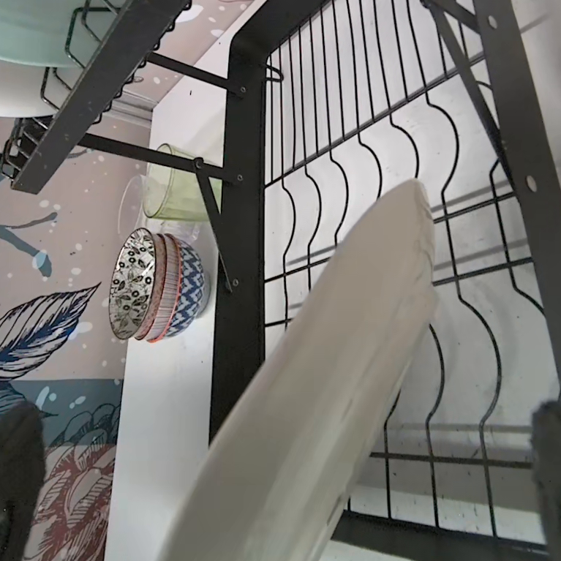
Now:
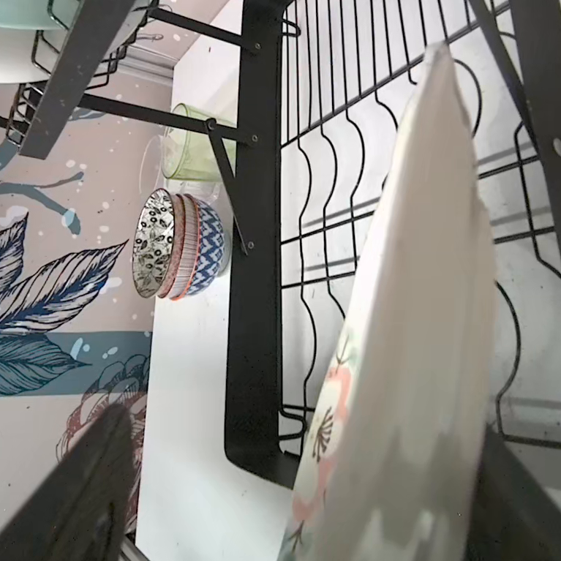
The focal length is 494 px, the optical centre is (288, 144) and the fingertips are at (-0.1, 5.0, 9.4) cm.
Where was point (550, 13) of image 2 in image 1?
[519, 65]
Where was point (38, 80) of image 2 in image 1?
[43, 115]
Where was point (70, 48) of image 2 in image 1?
[84, 85]
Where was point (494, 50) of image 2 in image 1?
[471, 96]
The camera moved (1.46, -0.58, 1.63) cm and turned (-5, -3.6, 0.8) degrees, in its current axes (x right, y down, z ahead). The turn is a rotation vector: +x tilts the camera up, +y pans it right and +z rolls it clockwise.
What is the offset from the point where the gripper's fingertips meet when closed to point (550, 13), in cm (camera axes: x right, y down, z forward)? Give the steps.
Same point in image 1: (519, 65)
Lens distortion: small
With the camera's turn undone = (519, 65) rotated by (5, 3.6, -0.8) degrees = (561, 13)
Disparity in x = 561 − 550 = 11 px
Pixels from centre = 561 − 288 = 273 px
Depth = (focal length × move right − pixels from centre × move ahead) ÷ disparity = (494 × 1.46 − 273 × 1.63) ÷ 11 = (721.24 − 444.99) ÷ 11 = 276.25 ÷ 11 = 25.1 cm
Right of the camera ≈ 13.3 cm
Down from the camera ≈ -6.3 cm
Offset = (right, down, depth) − fingertips = (13.3, -6.3, 25.1) − (-0.1, 5.0, 9.4) = (13.4, -11.3, 15.7) cm
Between the fingers? no
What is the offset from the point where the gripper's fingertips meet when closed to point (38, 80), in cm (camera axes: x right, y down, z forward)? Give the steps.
Same point in image 1: (43, 115)
Lens distortion: small
With the camera's turn undone = (43, 115) rotated by (5, 3.6, -0.8) degrees = (78, 76)
Disparity in x = 78 − 38 = 40 px
Pixels from centre = 78 − 288 = -210 px
Depth = (focal length × move right − pixels from centre × move ahead) ÷ disparity = (494 × 1.46 − (-210) × 1.63) ÷ 40 = (721.24 − (-342.3)) ÷ 40 = 1063.54 ÷ 40 = 26.6 cm
Right of the camera ≈ -13.5 cm
Down from the camera ≈ -3.2 cm
Offset = (right, down, depth) − fingertips = (-13.5, -3.2, 26.6) − (-0.1, 5.0, 9.4) = (-13.4, -8.2, 17.2) cm
Between the fingers? no
